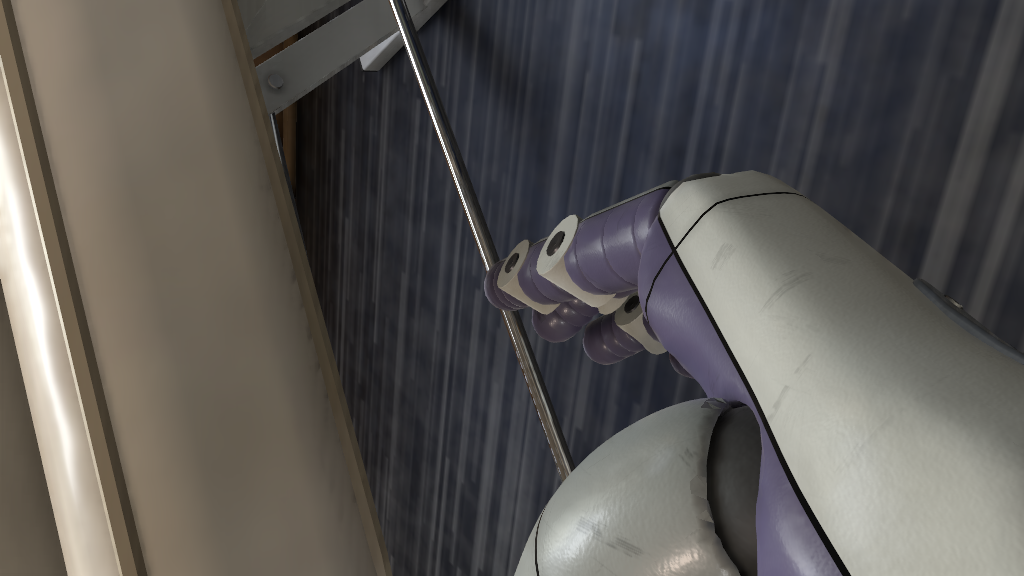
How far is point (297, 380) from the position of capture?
22.8 centimetres

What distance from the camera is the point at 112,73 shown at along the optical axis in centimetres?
22.0

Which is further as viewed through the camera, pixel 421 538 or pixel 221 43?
pixel 421 538

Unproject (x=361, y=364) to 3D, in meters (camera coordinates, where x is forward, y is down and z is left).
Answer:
(1.284, 0.120, 0.236)

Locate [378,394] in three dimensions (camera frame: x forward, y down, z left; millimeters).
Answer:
(1257, 164, 205)

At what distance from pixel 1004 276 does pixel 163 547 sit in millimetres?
564

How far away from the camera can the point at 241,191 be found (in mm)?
234

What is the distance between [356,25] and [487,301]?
35.5cm

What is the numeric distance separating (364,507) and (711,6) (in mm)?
603

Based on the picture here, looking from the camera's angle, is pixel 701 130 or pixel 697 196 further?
pixel 701 130

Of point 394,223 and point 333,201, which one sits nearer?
point 394,223

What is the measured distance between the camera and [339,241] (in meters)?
1.277

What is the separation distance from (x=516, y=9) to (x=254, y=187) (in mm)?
715

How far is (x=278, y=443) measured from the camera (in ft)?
0.720

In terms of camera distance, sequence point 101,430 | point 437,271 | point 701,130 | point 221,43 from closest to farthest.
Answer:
point 101,430, point 221,43, point 701,130, point 437,271

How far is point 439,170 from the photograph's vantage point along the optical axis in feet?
3.435

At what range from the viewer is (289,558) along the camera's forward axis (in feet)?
0.699

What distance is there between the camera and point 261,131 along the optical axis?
24.8 centimetres

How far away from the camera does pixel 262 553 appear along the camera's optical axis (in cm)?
20.9

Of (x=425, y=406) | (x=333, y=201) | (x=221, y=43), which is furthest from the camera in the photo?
(x=333, y=201)

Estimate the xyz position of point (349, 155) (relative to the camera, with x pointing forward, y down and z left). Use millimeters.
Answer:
(1213, -197, 241)

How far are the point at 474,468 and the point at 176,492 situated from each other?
0.908 meters

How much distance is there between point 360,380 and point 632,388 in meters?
0.578
